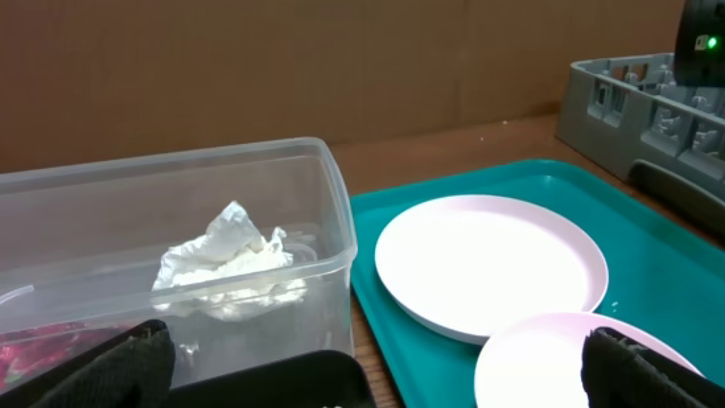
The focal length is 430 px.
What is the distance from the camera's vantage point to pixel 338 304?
0.802 feet

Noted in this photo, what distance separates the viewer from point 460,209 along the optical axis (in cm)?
42.3

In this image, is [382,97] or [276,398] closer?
[276,398]

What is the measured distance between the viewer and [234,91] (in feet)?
1.806

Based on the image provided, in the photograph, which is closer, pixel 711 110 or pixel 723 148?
pixel 723 148

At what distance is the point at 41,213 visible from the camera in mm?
356

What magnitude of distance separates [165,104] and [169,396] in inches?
15.88

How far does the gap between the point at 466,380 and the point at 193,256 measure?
0.685 feet

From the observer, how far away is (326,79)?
0.571 m

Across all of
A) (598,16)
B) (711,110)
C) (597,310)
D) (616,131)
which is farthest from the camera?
(598,16)

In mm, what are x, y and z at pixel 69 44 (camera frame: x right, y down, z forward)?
(-326, -178, 483)

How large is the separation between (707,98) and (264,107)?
0.588 metres

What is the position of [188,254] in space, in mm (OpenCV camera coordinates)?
(-127, 36, 318)

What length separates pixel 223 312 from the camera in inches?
8.90

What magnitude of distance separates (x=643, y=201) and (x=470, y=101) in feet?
0.930

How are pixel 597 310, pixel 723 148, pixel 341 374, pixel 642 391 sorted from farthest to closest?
1. pixel 723 148
2. pixel 597 310
3. pixel 341 374
4. pixel 642 391

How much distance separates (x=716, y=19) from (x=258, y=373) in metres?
0.304

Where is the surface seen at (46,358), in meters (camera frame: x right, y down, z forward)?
(-0.155, 0.076, 0.217)

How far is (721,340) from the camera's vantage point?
0.940 ft

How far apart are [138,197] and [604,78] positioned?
0.503 m

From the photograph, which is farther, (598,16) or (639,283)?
(598,16)

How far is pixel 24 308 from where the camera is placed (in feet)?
1.177

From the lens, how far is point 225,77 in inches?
21.19
